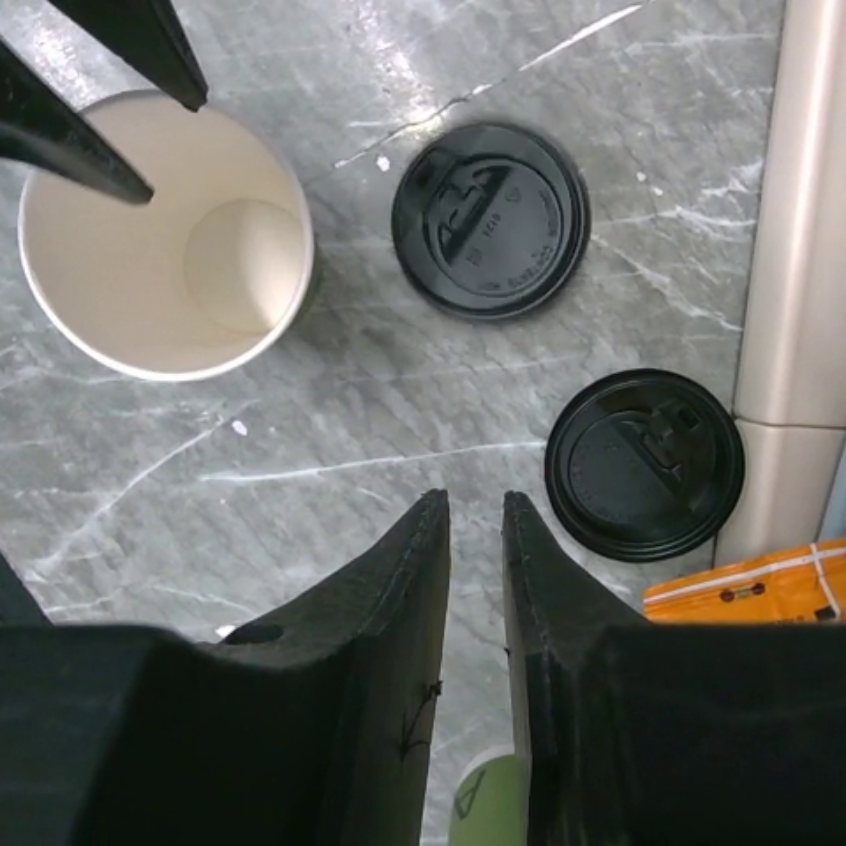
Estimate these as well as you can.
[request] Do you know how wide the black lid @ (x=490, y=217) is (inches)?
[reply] 3.4 inches
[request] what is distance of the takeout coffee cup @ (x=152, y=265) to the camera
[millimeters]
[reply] 282 millimeters
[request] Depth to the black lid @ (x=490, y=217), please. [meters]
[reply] 0.311 meters
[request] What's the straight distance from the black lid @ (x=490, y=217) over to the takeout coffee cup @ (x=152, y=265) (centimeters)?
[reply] 14.4 centimeters
